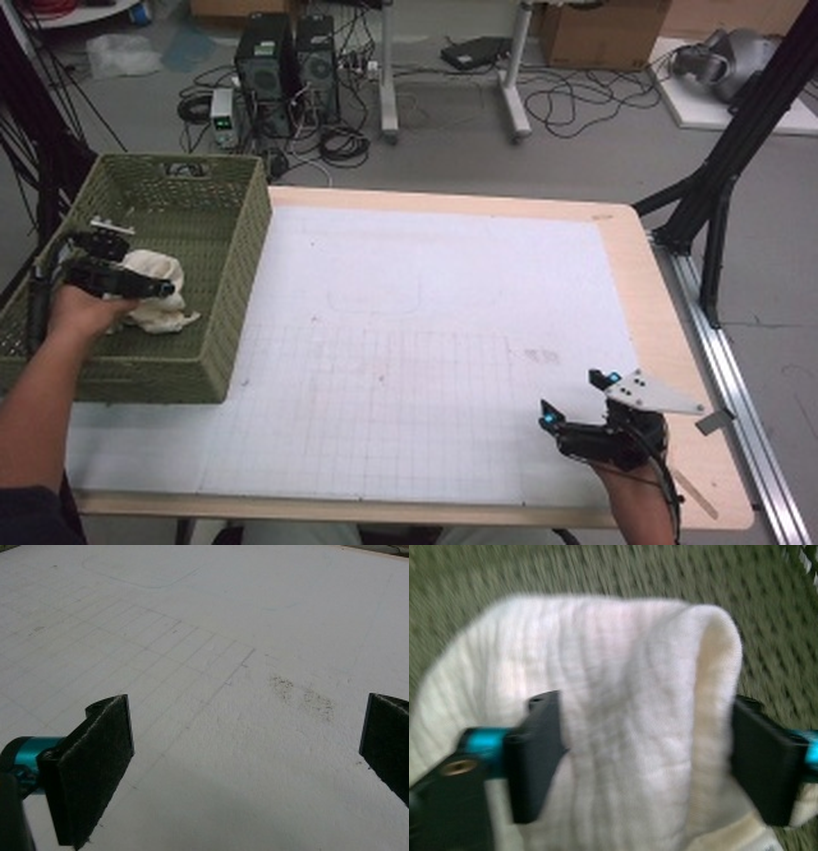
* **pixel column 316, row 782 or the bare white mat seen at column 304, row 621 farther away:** bare white mat seen at column 304, row 621
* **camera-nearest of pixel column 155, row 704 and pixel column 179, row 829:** pixel column 179, row 829
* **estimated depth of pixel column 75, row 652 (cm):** 24
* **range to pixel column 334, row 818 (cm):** 14
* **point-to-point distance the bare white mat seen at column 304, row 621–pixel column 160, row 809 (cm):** 20
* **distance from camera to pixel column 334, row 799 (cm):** 14
